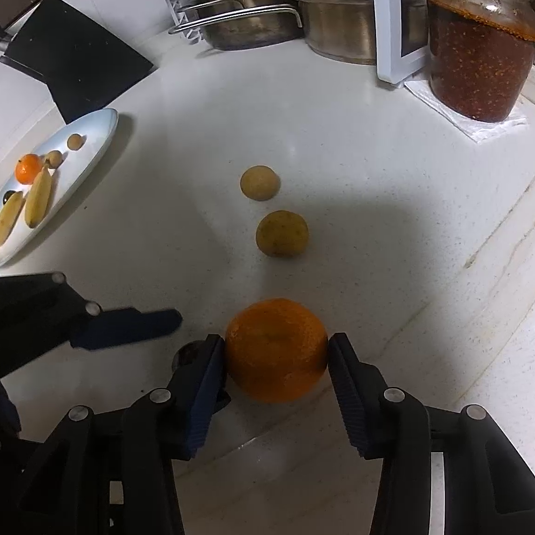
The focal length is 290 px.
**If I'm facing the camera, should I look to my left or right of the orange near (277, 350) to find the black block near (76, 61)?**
right

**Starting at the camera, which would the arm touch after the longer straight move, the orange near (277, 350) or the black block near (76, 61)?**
the black block

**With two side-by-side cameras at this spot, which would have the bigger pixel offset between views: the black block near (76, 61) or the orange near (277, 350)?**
the orange

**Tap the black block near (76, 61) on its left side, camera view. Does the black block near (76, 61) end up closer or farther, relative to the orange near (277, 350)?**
closer

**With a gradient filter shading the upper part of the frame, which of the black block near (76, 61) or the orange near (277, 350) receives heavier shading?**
the black block

